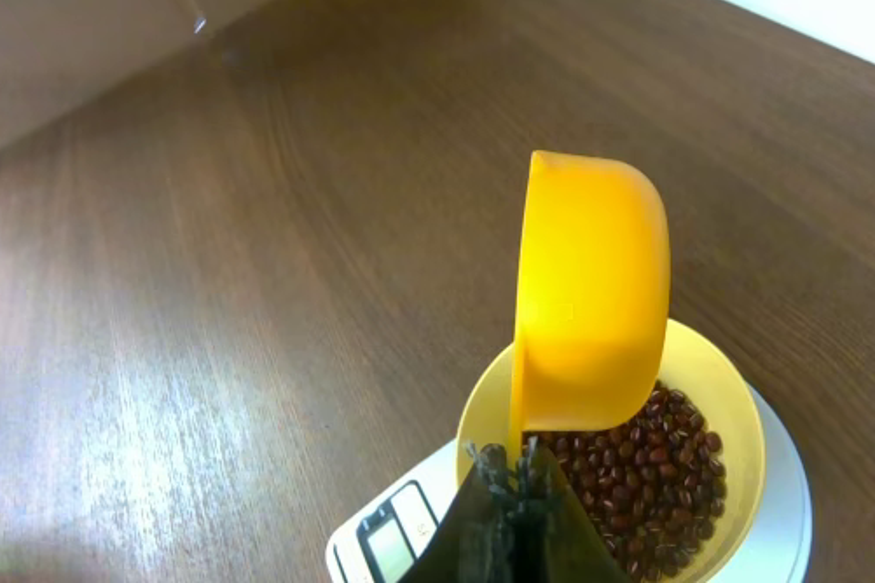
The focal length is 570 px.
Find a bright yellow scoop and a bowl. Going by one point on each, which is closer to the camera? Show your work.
Bright yellow scoop: at (592, 271), depth ≈ 9.8 cm
Bowl: at (697, 372), depth ≈ 24.3 cm
Comparison: 9.8 < 24.3
Closer to the camera: bright yellow scoop
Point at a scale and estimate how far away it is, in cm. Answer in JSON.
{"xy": [379, 540], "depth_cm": 28.4}
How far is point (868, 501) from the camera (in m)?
0.257
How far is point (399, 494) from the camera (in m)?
0.293
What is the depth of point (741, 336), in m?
0.320
